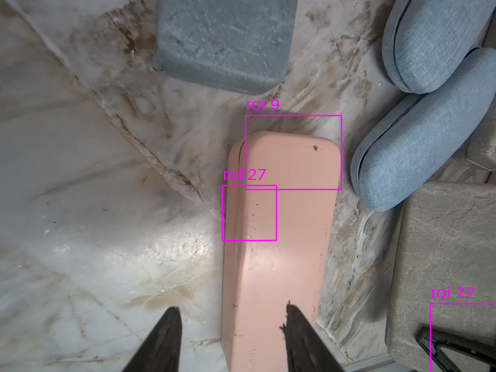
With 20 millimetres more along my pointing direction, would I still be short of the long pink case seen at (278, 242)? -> Yes
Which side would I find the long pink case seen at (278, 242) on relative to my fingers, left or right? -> Right
